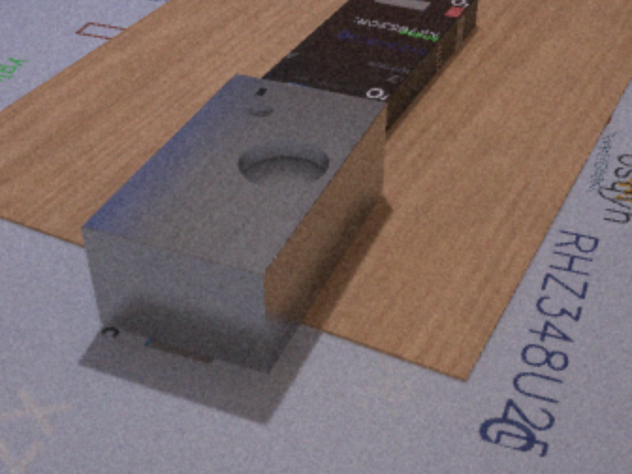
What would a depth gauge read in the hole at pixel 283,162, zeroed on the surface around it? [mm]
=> 11
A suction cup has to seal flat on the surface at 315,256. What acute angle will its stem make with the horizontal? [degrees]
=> 0
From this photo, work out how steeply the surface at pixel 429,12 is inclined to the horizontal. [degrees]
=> 0
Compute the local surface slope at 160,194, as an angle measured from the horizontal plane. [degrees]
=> 0
